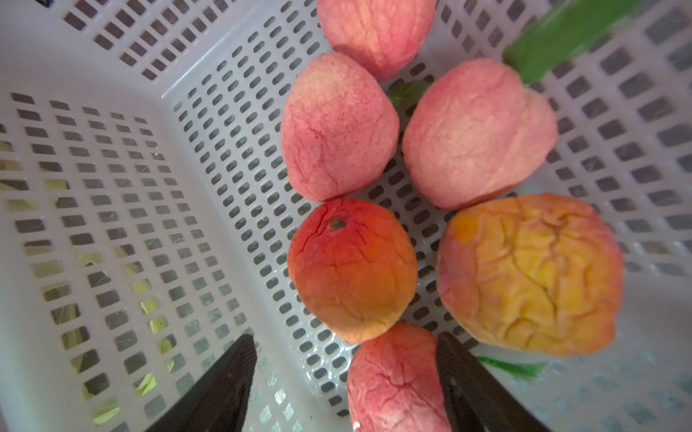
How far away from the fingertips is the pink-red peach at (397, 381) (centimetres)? 4
